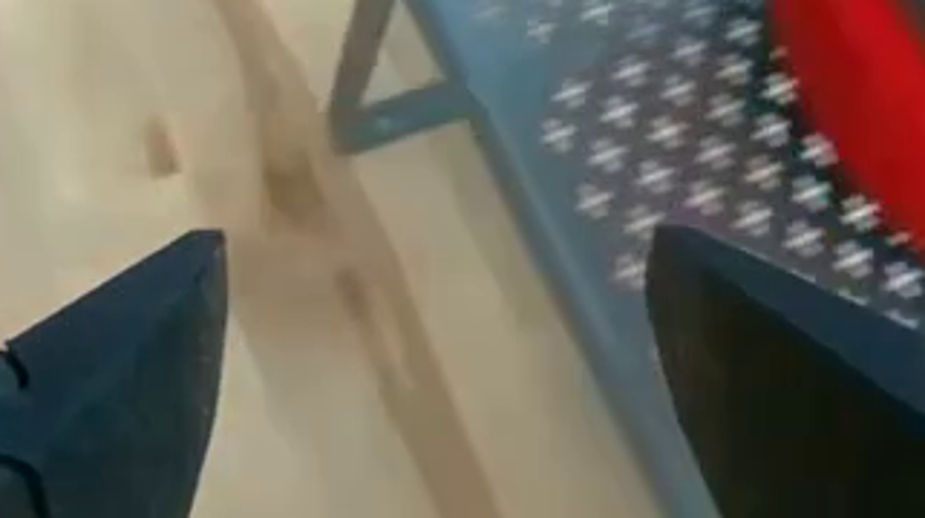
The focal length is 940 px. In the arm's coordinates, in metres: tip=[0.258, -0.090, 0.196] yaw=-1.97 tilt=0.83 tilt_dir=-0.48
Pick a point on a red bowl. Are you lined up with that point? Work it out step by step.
Red bowl: at (886, 53)
Going straight down, the gripper lands at: (345, 478)
Error right in the picture: about 0.074 m
Error up in the picture: about 0.046 m
Picture right, in the arm's axes = (cos(yaw), sin(yaw)) = (cos(-1.97), sin(-1.97)) = (-0.389, -0.921)
Picture up, in the arm's axes = (-sin(yaw), cos(yaw)) = (0.921, -0.389)
Move = error right * picture right + error up * picture up = 0.074 * (-0.389, -0.921) + 0.046 * (0.921, -0.389) = (0.014, -0.086) m
Goal = tip + move = (0.258, -0.090) + (0.014, -0.086) = (0.272, -0.176) m
Length of the move = sqrt(0.014^2 + (-0.086)^2) = 0.087 m
Lined up (within 0.02 m)? 0.087 >= 0.02, so no
